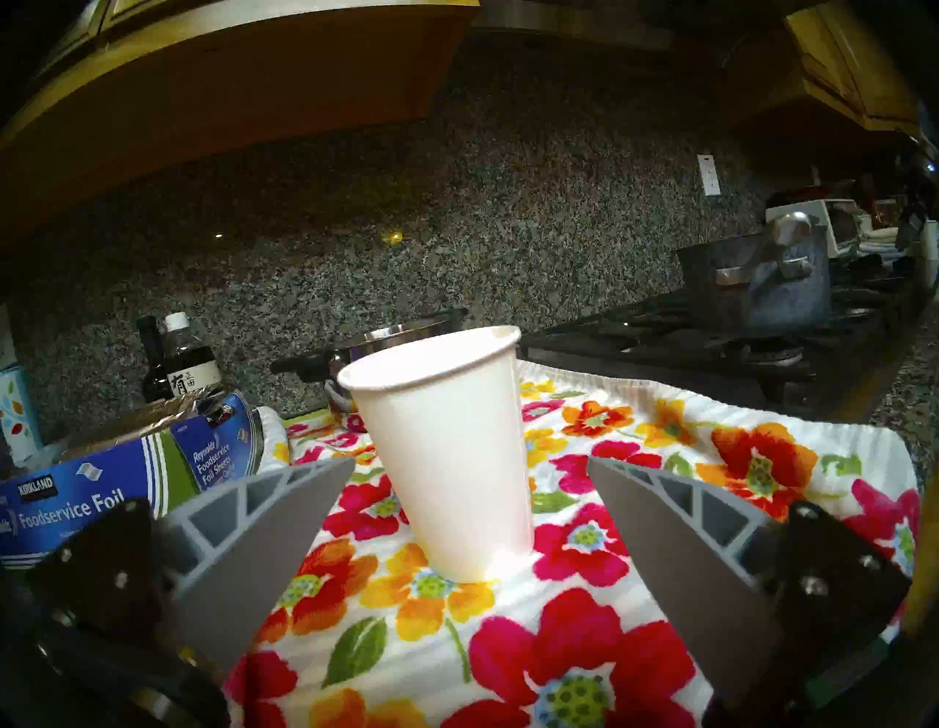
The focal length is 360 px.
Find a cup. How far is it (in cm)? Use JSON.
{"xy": [438, 403], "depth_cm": 13.0}
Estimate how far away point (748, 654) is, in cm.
4.6
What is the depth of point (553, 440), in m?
0.28
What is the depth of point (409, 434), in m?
0.14
